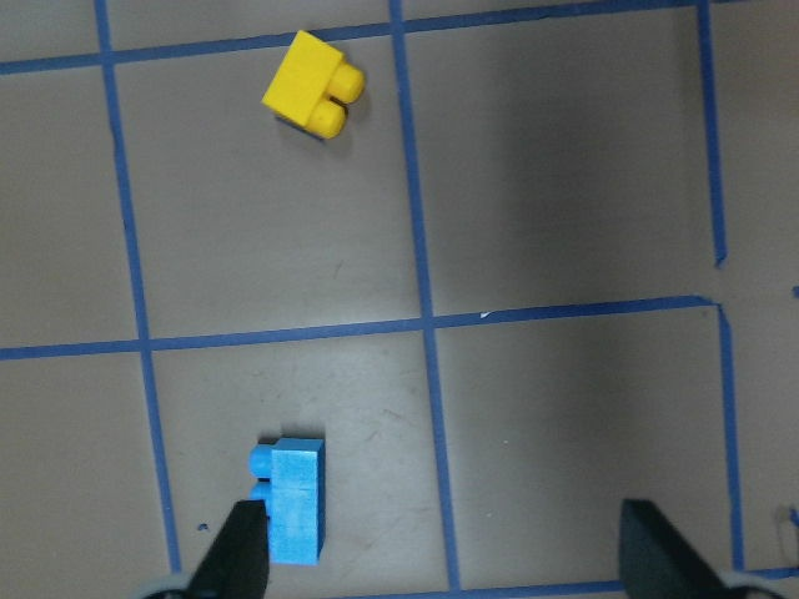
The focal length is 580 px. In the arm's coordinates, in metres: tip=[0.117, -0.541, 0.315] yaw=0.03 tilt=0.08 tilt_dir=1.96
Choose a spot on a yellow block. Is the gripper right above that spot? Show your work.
Yellow block: at (315, 75)
Going straight down, the gripper lands at: (432, 356)
Gap right in the image ≈ -0.084 m
Gap up in the image ≈ 0.220 m
Image right, in the arm's axes = (cos(yaw), sin(yaw)) = (cos(0.03), sin(0.03)) = (1.000, 0.030)
Image up, in the arm's axes = (-sin(yaw), cos(yaw)) = (-0.030, 1.000)
Move = gap right × image right + gap up × image up = -0.084 × (1.000, 0.030) + 0.220 × (-0.030, 1.000) = (-0.091, 0.217) m
New position = tip + move = (0.117, -0.541) + (-0.091, 0.217) = (0.026, -0.324) m
Distance to move = √((-0.091)² + 0.217²) = 0.235 m
Lined up (within 0.02 m)? 0.235 ≥ 0.02, so no
